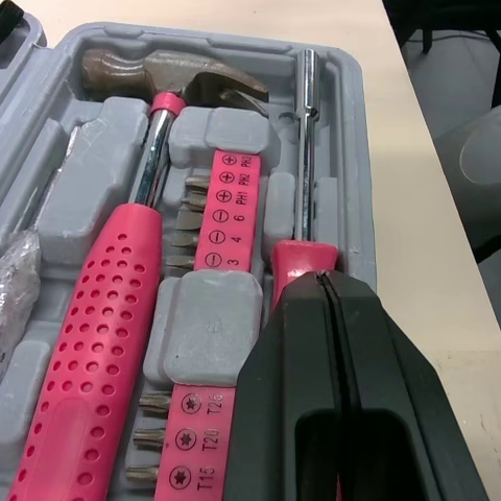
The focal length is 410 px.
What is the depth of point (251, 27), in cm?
20.1
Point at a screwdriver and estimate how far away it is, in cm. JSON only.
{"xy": [69, 454], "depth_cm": 9.1}
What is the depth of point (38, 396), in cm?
10.4
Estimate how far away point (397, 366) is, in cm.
6.3
